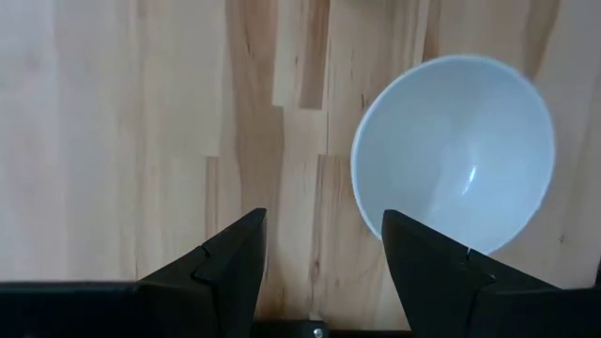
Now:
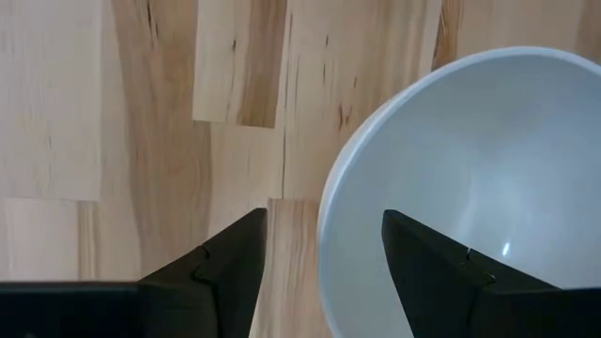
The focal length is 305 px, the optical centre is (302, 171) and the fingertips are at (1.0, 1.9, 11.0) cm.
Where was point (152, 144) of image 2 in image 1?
[249, 120]
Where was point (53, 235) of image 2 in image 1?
[192, 181]
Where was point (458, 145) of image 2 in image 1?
[438, 114]
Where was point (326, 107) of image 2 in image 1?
[353, 95]
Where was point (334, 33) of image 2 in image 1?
[358, 47]
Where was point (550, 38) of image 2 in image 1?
[501, 38]
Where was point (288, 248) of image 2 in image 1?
[331, 188]
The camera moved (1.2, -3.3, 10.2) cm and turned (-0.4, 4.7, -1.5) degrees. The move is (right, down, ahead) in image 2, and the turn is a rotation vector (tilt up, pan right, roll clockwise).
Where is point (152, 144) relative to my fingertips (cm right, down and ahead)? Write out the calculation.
In image 1: (249, 120)
Lens distortion: small
Without the rotation = (249, 120) rotated by (0.4, -4.7, 1.5) degrees = (224, 115)
Parallax in x = 224 - 152 = 72 px
Pixels from centre = 224 - 302 = -78 px
Depth = (focal length * move right - pixels from centre * move ahead) / parallax = (305 * 1.2 - (-78) * 10.2) / 72 = (366 - (-795.6)) / 72 = 1161.6 / 72 = 16.1 cm
Right of the camera = (x - centre x) * depth / focal length = (152 - 302) * 16.1 / 305 = -7.9 cm
Down from the camera = (y - centre y) * depth / focal length = (144 - 171) * 16.1 / 305 = -1.4 cm
From the fingertips = (right, down, depth) - fingertips = (-7.9, -1.4, 16.1) - (1.0, 1.9, 11.0) = (-8.9, -3.3, 5.1) cm
Between the fingers? no
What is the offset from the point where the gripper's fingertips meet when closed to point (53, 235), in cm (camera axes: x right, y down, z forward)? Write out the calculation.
In image 1: (192, 181)
Lens distortion: small
Without the rotation = (192, 181) rotated by (0.4, -4.7, 1.5) degrees = (163, 176)
Parallax in x = 163 - 53 = 110 px
Pixels from centre = 163 - 302 = -139 px
Depth = (focal length * move right - pixels from centre * move ahead) / parallax = (305 * 1.2 - (-139) * 10.2) / 110 = (366 - (-1417.8)) / 110 = 1783.8 / 110 = 16.2 cm
Right of the camera: about -13.4 cm
Down from the camera: about 3.4 cm
From the fingertips = (right, down, depth) - fingertips = (-13.4, 3.4, 16.2) - (1.0, 1.9, 11.0) = (-14.4, 1.5, 5.2) cm
Between the fingers? no
